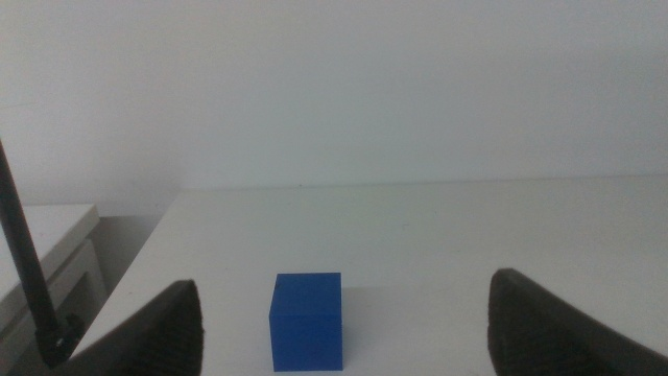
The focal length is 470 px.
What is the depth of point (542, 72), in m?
0.595
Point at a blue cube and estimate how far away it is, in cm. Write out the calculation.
Location: (308, 321)
Opposite edges: (269, 322), (341, 322)
Apparent size = 341 - 269 = 72 px
True size ~ 4.9 cm
Distance from the camera = focal length * true size / apparent size = 470 * 4.9 / 72 = 32.0 cm
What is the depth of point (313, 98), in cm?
59.9
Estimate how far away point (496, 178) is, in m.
0.652
